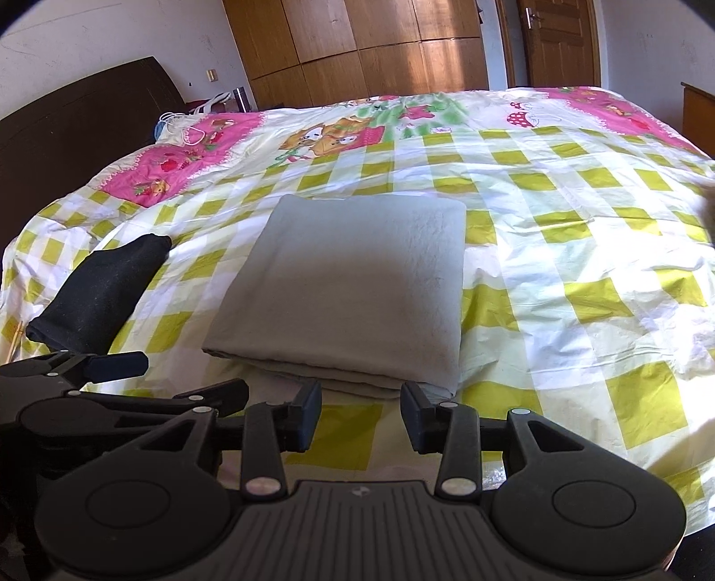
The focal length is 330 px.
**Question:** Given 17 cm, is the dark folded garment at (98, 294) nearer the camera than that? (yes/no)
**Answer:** no

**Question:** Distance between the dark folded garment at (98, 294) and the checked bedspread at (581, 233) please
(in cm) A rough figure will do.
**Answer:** about 60 cm

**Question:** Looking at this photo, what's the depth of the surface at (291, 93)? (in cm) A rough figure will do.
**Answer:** about 198 cm

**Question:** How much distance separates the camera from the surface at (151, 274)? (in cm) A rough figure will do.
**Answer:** about 42 cm

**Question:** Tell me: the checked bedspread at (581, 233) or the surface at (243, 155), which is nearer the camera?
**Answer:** the checked bedspread at (581, 233)

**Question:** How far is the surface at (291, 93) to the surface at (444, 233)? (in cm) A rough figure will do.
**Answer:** about 231 cm

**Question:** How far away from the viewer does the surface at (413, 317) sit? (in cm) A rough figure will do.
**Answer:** about 24 cm

